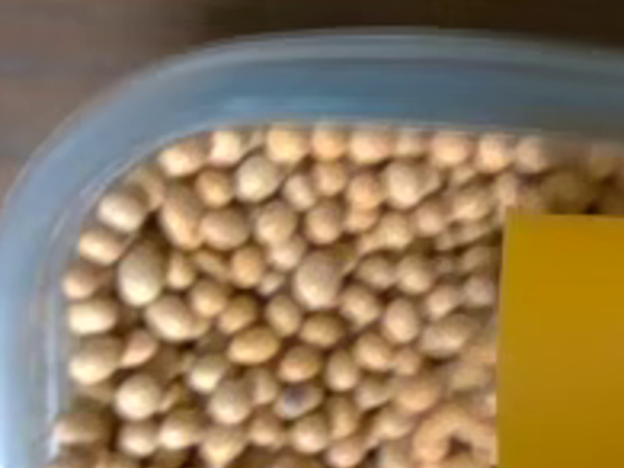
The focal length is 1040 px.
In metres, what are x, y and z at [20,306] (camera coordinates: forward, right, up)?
(0.153, -0.040, -0.010)

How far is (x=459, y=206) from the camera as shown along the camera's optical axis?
0.554 ft

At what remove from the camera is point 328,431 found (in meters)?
0.170

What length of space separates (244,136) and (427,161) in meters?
0.029

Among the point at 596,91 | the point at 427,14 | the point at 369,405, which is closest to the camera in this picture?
the point at 596,91

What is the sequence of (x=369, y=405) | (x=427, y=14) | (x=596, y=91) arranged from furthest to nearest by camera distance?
1. (x=427, y=14)
2. (x=369, y=405)
3. (x=596, y=91)

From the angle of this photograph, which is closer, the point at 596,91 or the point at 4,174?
the point at 596,91

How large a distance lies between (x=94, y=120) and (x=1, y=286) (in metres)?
0.026

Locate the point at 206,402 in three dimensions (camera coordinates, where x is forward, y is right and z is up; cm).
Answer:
(17.0, -1.6, -2.7)

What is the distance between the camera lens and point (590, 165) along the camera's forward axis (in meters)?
0.165

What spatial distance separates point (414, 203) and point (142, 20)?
0.077 metres

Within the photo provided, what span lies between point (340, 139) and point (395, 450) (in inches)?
2.07

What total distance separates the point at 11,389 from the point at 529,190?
0.084 m

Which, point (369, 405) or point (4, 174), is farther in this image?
point (4, 174)

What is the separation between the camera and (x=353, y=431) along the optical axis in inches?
6.79

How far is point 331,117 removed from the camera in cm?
15.3

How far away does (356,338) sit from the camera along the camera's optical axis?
0.172 metres

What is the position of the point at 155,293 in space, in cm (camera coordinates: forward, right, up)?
(16.3, -2.3, -0.9)

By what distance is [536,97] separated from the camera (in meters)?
0.149

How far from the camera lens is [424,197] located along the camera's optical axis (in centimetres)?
17.0

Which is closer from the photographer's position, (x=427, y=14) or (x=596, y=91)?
(x=596, y=91)

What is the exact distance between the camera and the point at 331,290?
6.60 inches

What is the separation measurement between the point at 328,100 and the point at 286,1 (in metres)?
0.071
